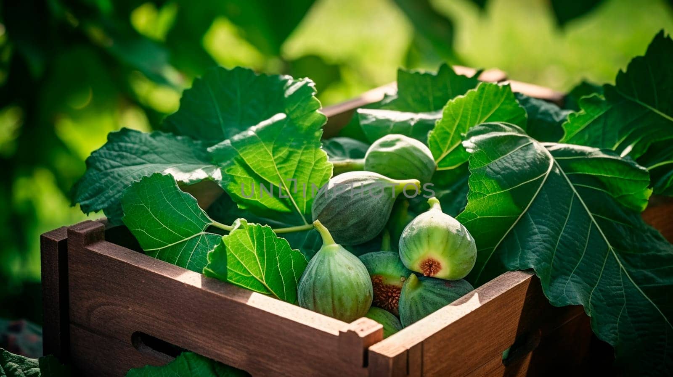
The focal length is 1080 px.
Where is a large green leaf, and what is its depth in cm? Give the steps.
Location: (242, 104)
Edge pixels: (166, 118), (313, 95)
Apparent size = sqrt((313 - 166)**2 + (118 - 95)**2) = 149 px
Real size ~ 11.1 cm
Depth = focal length * real size / apparent size = 1080 * 11.1 / 149 = 80.5 cm
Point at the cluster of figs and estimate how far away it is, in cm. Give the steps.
Location: (387, 267)
Edge pixels: (385, 336), (395, 134)
Apparent size = sqrt((395 - 385)**2 + (336 - 134)**2) = 202 px
Real size ~ 12.2 cm
Depth = focal length * real size / apparent size = 1080 * 12.2 / 202 = 65.2 cm
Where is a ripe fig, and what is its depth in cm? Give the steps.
Location: (358, 205)
Edge pixels: (313, 220), (417, 180)
Apparent size = sqrt((417 - 313)**2 + (220 - 180)**2) = 111 px
Real size ~ 7.0 cm
Depth = focal length * real size / apparent size = 1080 * 7.0 / 111 = 68.1 cm
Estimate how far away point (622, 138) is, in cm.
78.2
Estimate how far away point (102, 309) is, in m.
0.681
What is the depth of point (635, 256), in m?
0.708
